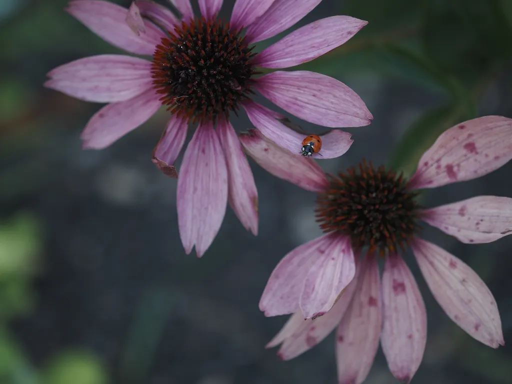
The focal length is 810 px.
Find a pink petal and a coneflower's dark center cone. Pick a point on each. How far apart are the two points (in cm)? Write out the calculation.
Pink petal: pixel (201, 190), depth ≈ 21.1 cm
Coneflower's dark center cone: pixel (203, 69), depth ≈ 21.1 cm
Offset across the image ≈ 3.2 cm
Depth offset = 21.1 - 21.1 = 0.0 cm
Distance = √(offset across the image² + depth offset²) = √(3.2² + 0.0²) = 3.2 cm
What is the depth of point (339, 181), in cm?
22.3
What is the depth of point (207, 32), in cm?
21.4
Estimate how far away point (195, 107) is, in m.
0.21
